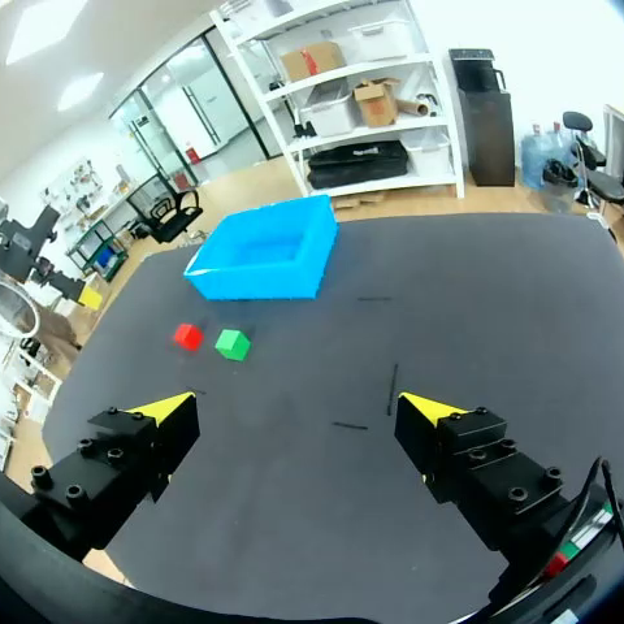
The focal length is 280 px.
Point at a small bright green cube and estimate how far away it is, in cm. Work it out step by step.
Location: (233, 343)
Edge pixels: (218, 337), (247, 352)
Span in the image = √((247 − 218)² + (352 − 337)²) = 33 px
Actual span ≈ 4.4 cm
Depth = focal length × actual span / span in the image = 280 × 4.4 / 33 = 37.3 cm
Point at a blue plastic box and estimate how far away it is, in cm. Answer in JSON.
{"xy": [267, 252], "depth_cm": 50.4}
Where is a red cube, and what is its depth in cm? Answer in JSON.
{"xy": [189, 337], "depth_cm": 40.2}
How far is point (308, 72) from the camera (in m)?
1.191
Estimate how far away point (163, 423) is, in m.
0.080
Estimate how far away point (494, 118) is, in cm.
108.7
